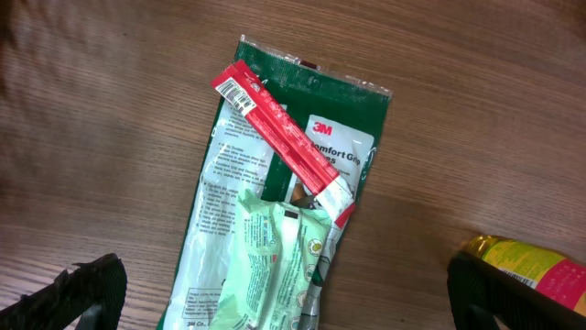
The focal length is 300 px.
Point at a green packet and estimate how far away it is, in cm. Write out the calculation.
Location: (281, 230)
Edge pixels: (231, 260), (311, 277)
Apparent size = √((311 − 231)² + (277 − 260)²) = 82 px
Actual size ≈ 6.0 cm
Distance = focal length × actual size ÷ apparent size = 300 × 6.0 ÷ 82 = 22.0 cm
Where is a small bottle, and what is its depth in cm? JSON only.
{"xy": [544, 269], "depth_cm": 21.3}
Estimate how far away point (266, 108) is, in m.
0.235
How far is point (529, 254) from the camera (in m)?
0.233
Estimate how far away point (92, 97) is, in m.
0.240
